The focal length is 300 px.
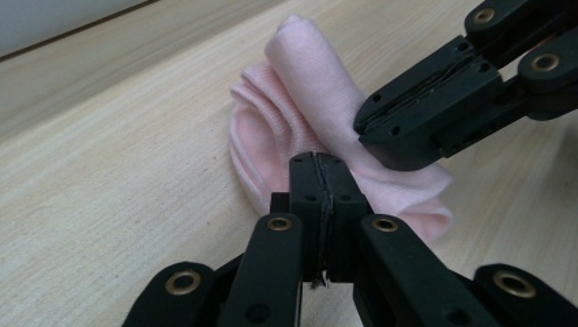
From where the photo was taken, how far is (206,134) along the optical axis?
133mm

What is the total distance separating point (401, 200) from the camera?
0.10 m

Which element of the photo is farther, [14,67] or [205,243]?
[14,67]

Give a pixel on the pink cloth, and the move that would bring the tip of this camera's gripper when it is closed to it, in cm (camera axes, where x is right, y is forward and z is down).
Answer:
[307, 82], offset (-0.4, -2.3, -3.2)

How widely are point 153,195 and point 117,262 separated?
0.086 feet

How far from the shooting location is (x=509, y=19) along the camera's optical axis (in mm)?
82

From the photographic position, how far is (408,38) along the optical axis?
192 millimetres

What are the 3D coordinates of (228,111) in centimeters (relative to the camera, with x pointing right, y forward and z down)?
(-2.9, 14.1, -2.5)

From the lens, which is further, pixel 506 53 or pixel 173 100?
pixel 173 100

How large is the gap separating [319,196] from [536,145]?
162 mm

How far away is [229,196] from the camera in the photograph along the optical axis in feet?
0.39

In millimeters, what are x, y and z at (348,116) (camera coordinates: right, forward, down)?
(19, 95, -15)

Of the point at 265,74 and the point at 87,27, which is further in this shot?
the point at 87,27

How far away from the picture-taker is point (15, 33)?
0.426 feet

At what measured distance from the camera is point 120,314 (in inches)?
3.72

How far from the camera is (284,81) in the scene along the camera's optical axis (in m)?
0.10

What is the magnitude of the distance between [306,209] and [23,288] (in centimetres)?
9.9

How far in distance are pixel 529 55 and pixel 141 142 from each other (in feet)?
0.44
